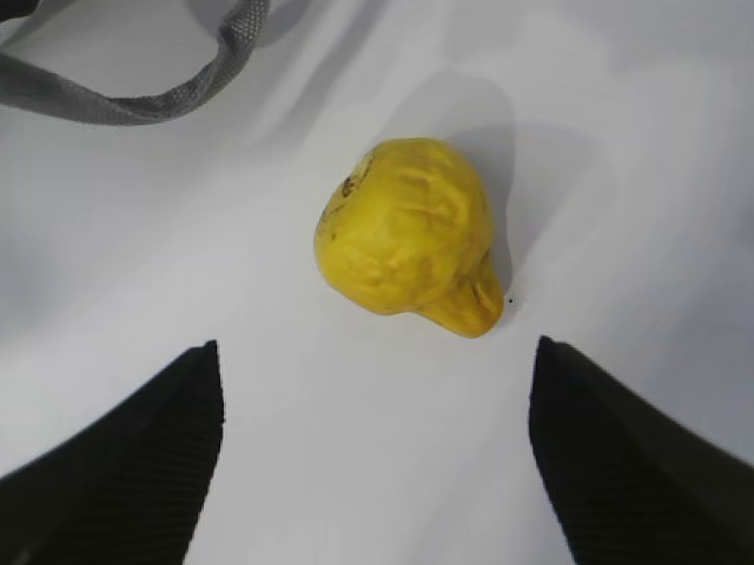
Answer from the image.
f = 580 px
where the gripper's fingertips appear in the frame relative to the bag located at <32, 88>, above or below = below
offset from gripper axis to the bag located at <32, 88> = left 114 millimetres, up 45 millimetres
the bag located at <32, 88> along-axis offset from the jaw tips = 108 millimetres
